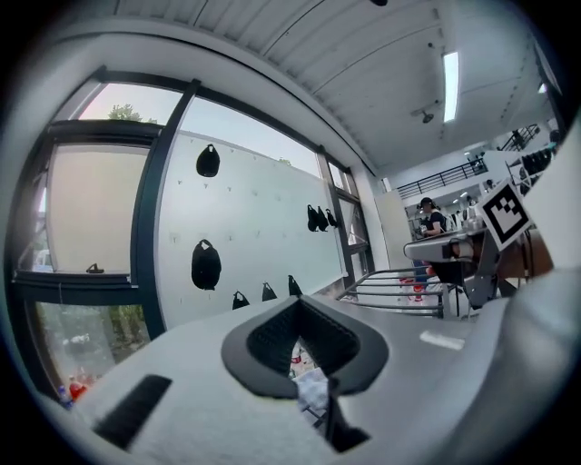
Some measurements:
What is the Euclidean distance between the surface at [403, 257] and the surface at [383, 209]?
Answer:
Around 83 centimeters.
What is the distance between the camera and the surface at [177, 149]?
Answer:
Somewhere near 62 centimeters.
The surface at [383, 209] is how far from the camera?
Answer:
I'd estimate 203 centimeters.
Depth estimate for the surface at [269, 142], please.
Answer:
The surface at [269, 142] sits about 119 centimeters away.
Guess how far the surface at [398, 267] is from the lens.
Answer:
183 centimeters, roughly.
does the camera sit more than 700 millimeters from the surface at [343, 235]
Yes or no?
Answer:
Yes.
